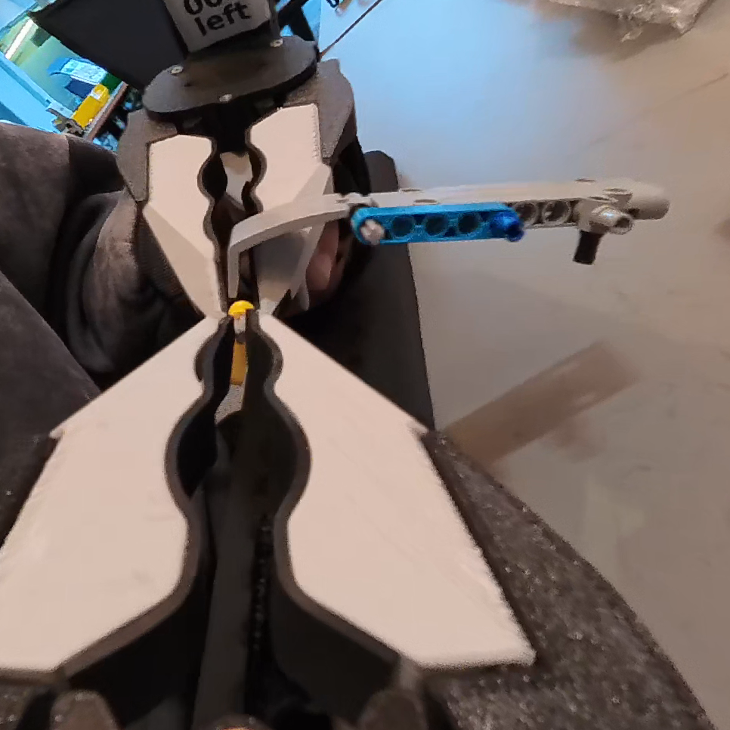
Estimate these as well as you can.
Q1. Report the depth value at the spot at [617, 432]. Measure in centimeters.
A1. Estimated at 20.2 cm.

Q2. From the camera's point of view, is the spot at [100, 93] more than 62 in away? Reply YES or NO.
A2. YES

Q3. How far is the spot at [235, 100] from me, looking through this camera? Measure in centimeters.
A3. Roughly 22.9 cm.

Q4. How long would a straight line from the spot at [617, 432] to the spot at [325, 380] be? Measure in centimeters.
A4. Looks like 12.4 cm.

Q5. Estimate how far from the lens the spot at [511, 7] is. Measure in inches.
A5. Looks like 17.4 in.

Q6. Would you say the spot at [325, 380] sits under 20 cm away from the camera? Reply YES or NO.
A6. YES

